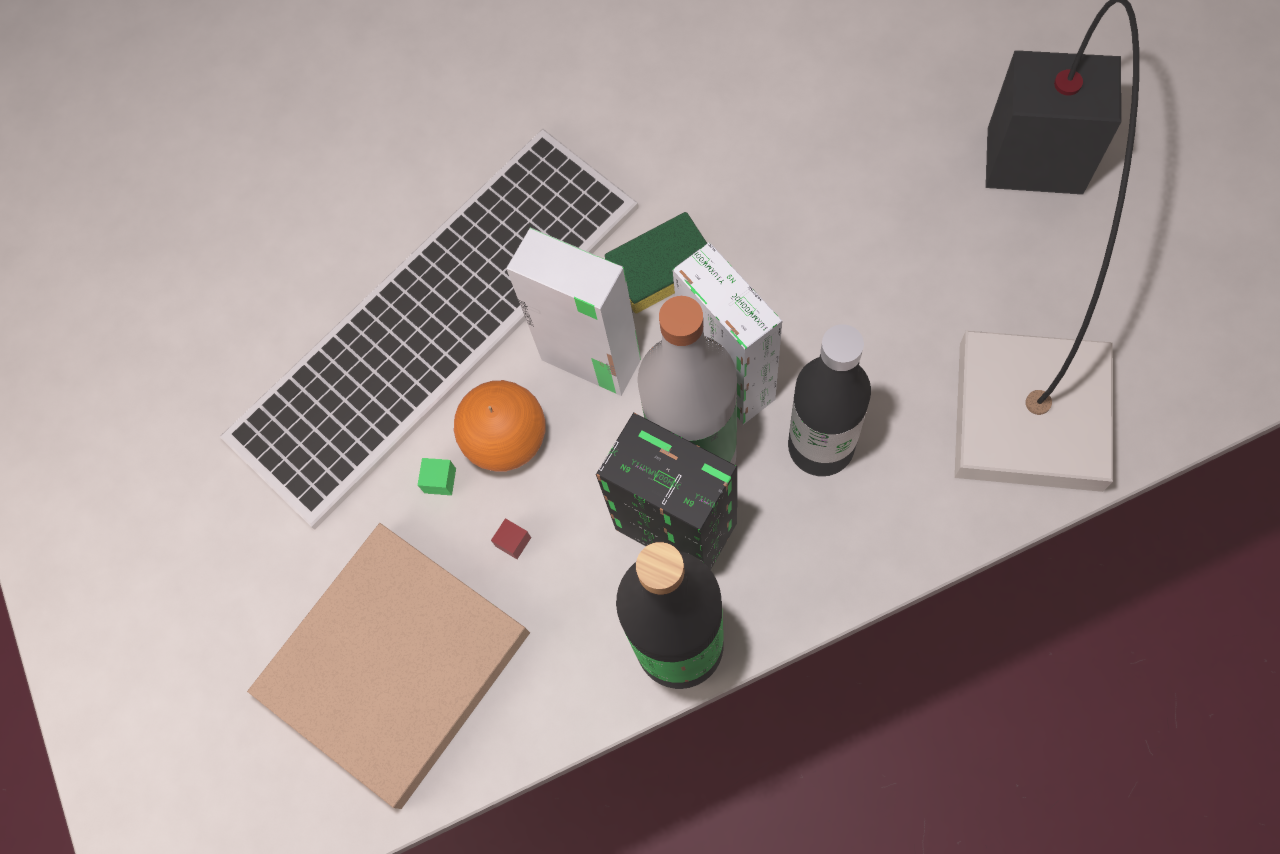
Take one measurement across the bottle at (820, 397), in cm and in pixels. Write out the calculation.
Actual size ≈ 5.7 cm
Endpoints: (794, 394), (867, 405)
Apparent size = √((867 − 794)² + (405 − 394)²) = 74 px
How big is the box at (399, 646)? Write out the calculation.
Actual size ≈ 17.9 cm
Endpoints: (323, 751), (452, 575)
Apparent size = √((452 − 323)² + (751 − 575)²) = 218 px
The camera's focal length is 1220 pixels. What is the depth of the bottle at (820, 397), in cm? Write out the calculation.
Distance from the camera = focal length × actual size ÷ apparent size = 1220 × 5.7 ÷ 74 = 94.0 cm
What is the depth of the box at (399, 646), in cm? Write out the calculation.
Distance from the camera = focal length × actual size ÷ apparent size = 1220 × 17.9 ÷ 218 = 100.2 cm
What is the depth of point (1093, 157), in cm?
110.3
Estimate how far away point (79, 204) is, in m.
1.244
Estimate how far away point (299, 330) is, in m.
1.178
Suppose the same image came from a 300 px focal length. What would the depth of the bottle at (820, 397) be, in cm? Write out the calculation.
Distance from the camera = focal length × actual size ÷ apparent size = 300 × 5.7 ÷ 74 = 23.1 cm
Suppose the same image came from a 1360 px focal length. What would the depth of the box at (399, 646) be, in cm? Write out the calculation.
Distance from the camera = focal length × actual size ÷ apparent size = 1360 × 17.9 ÷ 218 = 111.7 cm
